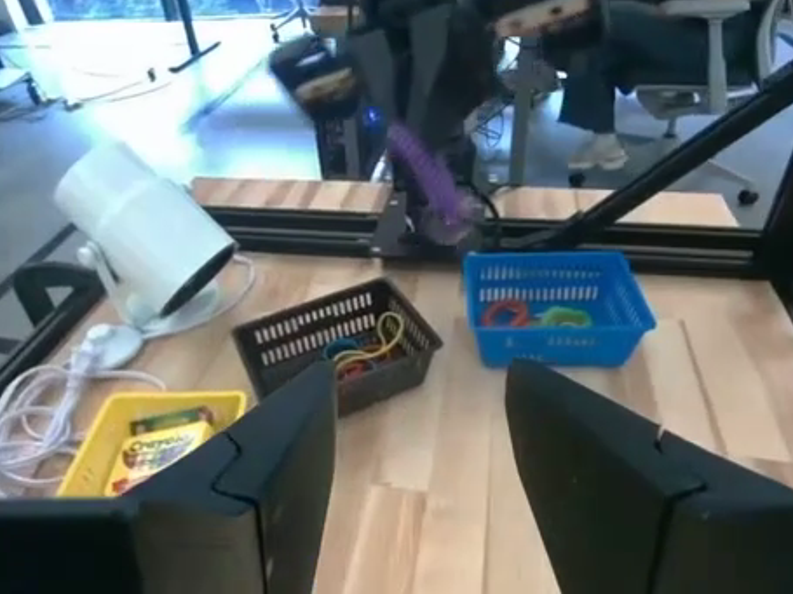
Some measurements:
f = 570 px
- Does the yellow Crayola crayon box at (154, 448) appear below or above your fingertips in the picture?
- In the picture, the yellow Crayola crayon box at (154, 448) is below the fingertips.
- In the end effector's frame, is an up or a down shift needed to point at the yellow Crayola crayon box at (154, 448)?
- In the end effector's frame, pointing straight at the yellow Crayola crayon box at (154, 448) requires the gripper to move down.
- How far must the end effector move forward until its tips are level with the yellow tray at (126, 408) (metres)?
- 0.285 m forward.
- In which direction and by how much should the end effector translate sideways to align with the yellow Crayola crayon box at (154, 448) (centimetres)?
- Around 17.7 cm to the left.
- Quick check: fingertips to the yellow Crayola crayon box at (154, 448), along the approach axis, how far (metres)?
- Something like 0.255 m.
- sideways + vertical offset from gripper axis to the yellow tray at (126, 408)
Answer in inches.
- In the tool frame, pointing the fingers straight at the yellow tray at (126, 408) calls for a shift of 8.2 in to the left and 7.3 in down.
